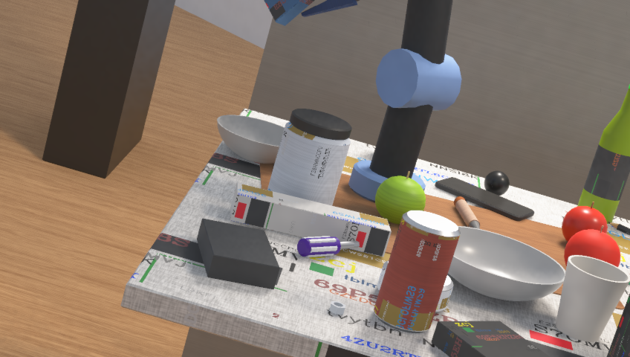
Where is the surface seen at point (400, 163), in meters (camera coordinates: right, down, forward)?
(0.121, -0.020, 1.944)

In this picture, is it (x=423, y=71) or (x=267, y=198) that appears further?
(x=423, y=71)

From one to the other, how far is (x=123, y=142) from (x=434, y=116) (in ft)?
4.985

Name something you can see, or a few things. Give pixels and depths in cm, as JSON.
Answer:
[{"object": "box", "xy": [308, 219], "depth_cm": 170.4}, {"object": "can", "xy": [417, 271], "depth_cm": 148.5}]

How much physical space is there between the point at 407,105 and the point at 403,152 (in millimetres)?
73

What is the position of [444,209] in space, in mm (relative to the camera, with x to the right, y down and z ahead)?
(189, 45, 2009)

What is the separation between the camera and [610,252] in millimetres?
1828

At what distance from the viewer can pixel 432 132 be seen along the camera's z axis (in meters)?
2.472

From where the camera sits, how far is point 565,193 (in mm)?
2479

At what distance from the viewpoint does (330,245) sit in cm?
166.4

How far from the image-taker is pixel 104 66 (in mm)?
3591

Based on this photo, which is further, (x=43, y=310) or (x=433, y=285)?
(x=43, y=310)

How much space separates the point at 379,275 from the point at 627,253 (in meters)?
0.554

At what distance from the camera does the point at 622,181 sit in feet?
7.127

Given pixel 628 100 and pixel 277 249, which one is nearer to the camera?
pixel 277 249

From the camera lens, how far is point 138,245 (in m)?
3.278

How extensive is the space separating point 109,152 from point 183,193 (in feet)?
0.770

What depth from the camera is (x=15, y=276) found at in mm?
2909
